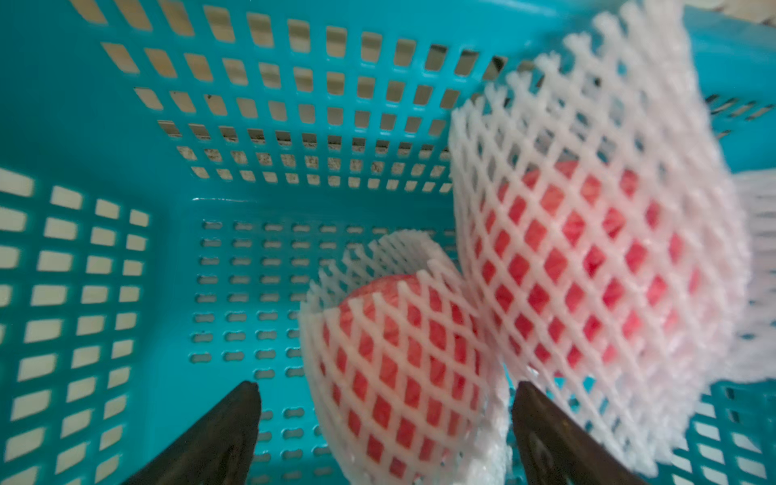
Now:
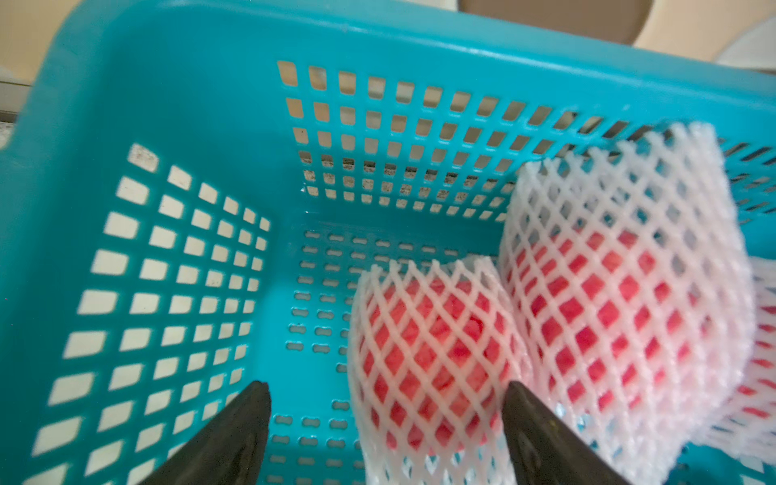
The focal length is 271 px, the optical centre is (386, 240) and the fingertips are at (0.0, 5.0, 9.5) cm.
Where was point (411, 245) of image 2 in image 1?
[334, 227]
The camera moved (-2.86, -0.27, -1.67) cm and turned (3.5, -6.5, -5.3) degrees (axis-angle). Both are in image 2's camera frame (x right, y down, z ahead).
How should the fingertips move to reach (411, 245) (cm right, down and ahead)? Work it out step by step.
In image 1: (334, 227)
Lens distortion: small
Without the rotation = (334, 227) rotated by (-3.5, 6.5, 5.3) degrees = (366, 240)
Parallax in x = 366 − 411 = -45 px
Pixels from centre = 366 − 386 = -20 px
Depth = (focal length × move right − pixels from centre × move ahead) / parallax = (271 × (-2.86) − (-20) × (-1.67)) / (-45) = (-775.06 − 33.4) / (-45) = -808.46 / (-45) = 18.0 cm
Right of the camera = (x − centre x) × depth / focal length = (411 − 386) × 18.0 / 271 = 1.7 cm
Down from the camera = (y − centre y) × depth / focal length = (245 − 240) × 18.0 / 271 = 0.3 cm
From the fingertips = (right, down, depth) − fingertips = (1.7, 0.3, 18.0) − (0.0, 5.0, 9.5) = (1.7, -4.7, 8.5) cm
Would closing now pinch that exact spot? no
